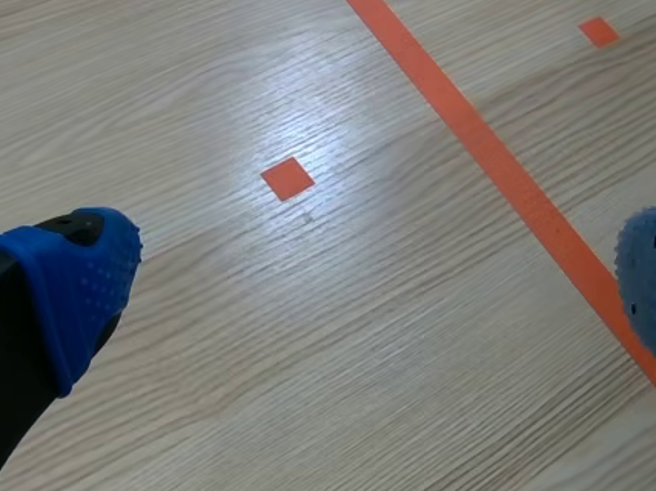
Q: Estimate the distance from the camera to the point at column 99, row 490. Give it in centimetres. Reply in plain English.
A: Roughly 24.5cm.
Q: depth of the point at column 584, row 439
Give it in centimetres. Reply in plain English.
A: Maybe 26.1cm.
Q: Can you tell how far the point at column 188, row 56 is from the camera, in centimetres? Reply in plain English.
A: Approximately 32.3cm.
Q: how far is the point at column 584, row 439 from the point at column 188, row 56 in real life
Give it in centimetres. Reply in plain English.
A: Around 27.0cm.
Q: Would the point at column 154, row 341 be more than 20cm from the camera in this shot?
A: Yes.
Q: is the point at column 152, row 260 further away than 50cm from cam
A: No.
